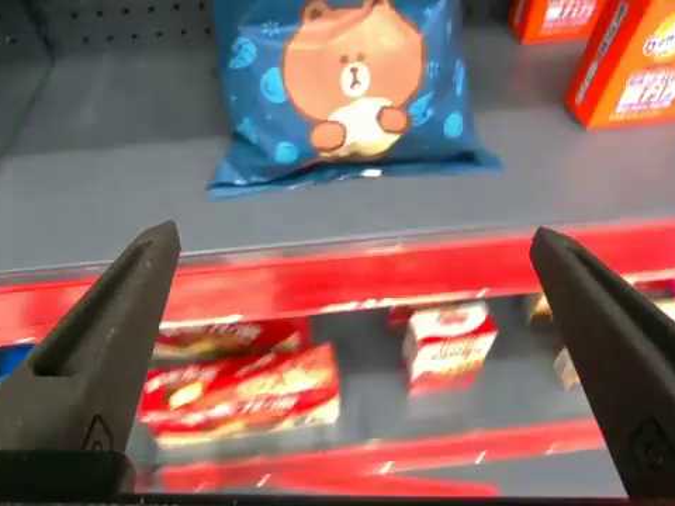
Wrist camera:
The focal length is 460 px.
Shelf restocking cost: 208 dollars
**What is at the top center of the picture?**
It is a blue bag with a cartoon bear printed on it.

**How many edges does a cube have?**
Twelve edges

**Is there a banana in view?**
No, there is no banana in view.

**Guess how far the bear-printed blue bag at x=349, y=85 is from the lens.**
roughly 27.6 cm

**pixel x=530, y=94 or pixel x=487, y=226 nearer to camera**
pixel x=487, y=226

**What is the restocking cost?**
The restocking cost is 208 dollars.

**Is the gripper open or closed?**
The gripper is open.

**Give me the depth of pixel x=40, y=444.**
roughly 6.4 cm

